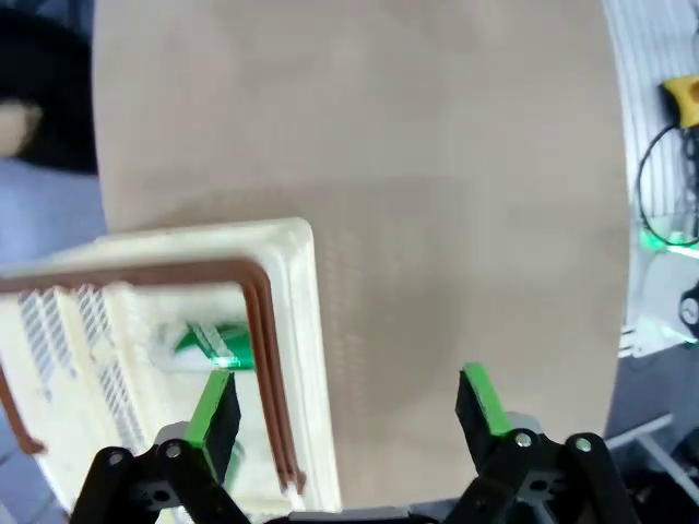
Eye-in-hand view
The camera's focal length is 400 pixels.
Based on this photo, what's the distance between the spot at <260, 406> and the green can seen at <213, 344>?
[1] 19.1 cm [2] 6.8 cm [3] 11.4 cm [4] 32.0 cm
3
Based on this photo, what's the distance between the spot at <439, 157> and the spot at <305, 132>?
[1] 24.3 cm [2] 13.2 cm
2
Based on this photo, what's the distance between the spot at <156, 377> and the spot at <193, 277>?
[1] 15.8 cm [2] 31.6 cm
2
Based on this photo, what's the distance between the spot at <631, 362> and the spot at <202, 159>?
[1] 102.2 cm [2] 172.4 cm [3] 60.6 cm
2
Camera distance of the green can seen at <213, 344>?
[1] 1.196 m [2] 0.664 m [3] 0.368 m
3
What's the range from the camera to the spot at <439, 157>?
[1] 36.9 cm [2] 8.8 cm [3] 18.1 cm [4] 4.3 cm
1
